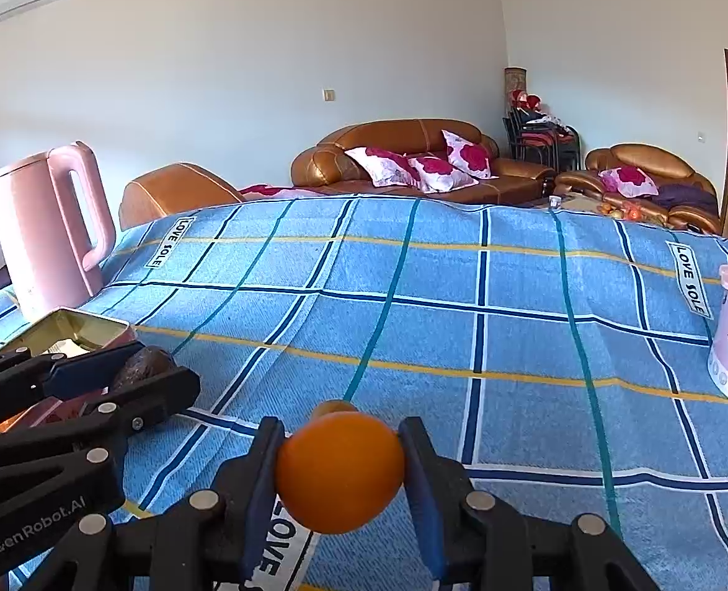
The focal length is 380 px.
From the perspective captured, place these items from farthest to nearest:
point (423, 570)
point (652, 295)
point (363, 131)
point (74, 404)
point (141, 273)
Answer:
point (363, 131), point (141, 273), point (652, 295), point (74, 404), point (423, 570)

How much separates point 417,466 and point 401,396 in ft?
0.456

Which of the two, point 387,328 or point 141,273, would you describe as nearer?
point 387,328

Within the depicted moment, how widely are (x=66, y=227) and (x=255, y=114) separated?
7.417 feet

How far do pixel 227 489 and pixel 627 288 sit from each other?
353 millimetres

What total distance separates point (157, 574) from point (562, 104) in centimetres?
454.6

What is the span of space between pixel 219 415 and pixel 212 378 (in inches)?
1.65

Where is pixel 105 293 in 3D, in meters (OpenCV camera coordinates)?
(-0.336, -0.010, 0.416)

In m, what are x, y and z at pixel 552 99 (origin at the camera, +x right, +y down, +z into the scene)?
(2.106, -2.204, 3.444)

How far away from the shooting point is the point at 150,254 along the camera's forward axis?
454 mm

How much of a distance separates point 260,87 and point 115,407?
104.46 inches

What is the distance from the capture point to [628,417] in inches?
7.22

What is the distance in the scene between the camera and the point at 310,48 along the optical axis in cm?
234.6

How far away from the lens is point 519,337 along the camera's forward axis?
26.8cm

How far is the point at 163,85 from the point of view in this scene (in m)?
1.848

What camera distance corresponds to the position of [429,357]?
259mm

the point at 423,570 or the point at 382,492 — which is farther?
the point at 423,570

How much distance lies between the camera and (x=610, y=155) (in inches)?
114.22

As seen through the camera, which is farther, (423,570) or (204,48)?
(204,48)

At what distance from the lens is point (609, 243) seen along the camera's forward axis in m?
0.324

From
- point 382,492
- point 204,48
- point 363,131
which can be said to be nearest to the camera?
point 382,492

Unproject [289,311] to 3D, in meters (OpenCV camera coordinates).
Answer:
(-0.064, 0.014, 0.323)

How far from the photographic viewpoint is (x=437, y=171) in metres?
2.472
